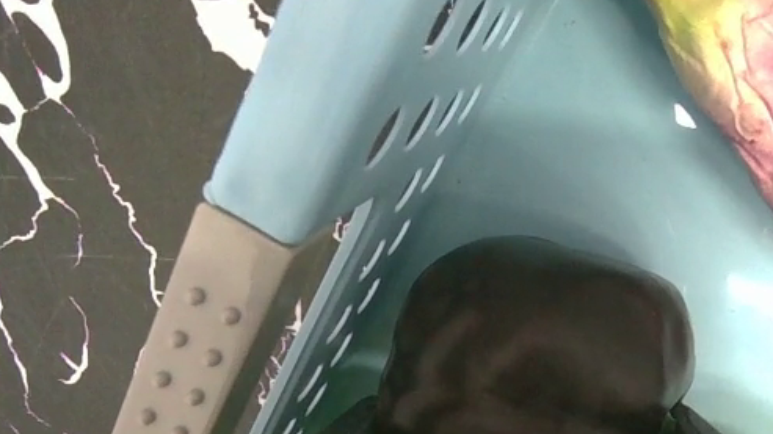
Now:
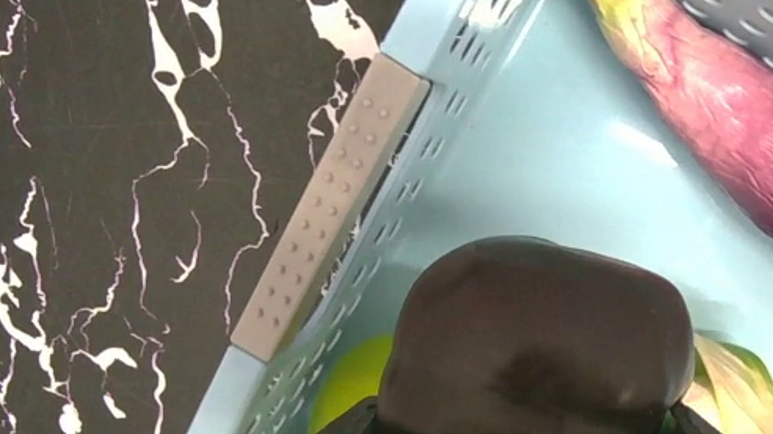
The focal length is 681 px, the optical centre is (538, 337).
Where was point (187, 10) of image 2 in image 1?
[8, 8]
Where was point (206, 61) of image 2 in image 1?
[51, 88]
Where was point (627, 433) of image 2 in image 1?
moved
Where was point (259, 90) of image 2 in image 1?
[136, 129]
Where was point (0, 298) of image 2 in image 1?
out of view
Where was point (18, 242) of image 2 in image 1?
out of view
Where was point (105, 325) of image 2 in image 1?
out of view
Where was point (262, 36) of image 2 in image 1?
[128, 48]
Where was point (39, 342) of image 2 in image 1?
out of view
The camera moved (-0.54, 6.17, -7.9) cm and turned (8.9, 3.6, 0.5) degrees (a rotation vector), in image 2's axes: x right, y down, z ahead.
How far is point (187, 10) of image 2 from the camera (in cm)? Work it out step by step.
In image 1: (8, 8)
Lens distortion: too large to triangulate
Depth ≈ 22.2 cm
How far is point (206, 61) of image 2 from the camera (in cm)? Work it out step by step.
In image 1: (51, 88)
Lens distortion: too large to triangulate
Depth ≈ 22.7 cm
